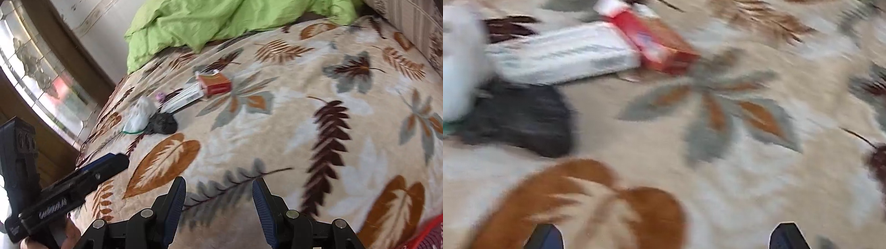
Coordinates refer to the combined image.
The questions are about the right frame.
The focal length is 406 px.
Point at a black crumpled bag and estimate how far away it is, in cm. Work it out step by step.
Position in the image: (524, 118)
Opposite edges: (513, 146), (524, 86)
Size in the image = sqrt((524 - 513)^2 + (146 - 86)^2) = 61 px
Real size: about 3.9 cm
Distance = focal length * real size / size in the image = 406 * 3.9 / 61 = 26.0 cm
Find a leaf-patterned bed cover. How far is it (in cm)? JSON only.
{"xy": [735, 188], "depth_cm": 28.7}
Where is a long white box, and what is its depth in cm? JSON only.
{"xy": [564, 64], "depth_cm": 29.3}
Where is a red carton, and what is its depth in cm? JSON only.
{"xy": [653, 39], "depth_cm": 32.3}
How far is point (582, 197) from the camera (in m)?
0.244
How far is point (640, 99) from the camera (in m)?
0.325
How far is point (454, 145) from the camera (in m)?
0.239
